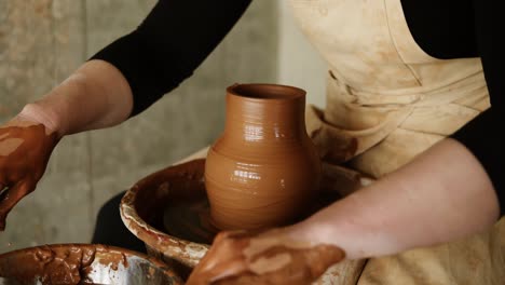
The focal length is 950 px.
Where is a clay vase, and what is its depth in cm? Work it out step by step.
Position in the image: (261, 160)
Endpoints: (249, 229), (273, 84)
Size in the image = sqrt((273 - 249)^2 + (229 - 84)^2) = 147 px
Real size: about 19.0 cm
Depth = focal length * real size / size in the image = 950 * 19.0 / 147 = 122.8 cm
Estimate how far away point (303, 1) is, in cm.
133.3
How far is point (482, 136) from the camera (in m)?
1.031
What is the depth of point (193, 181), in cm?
143.1
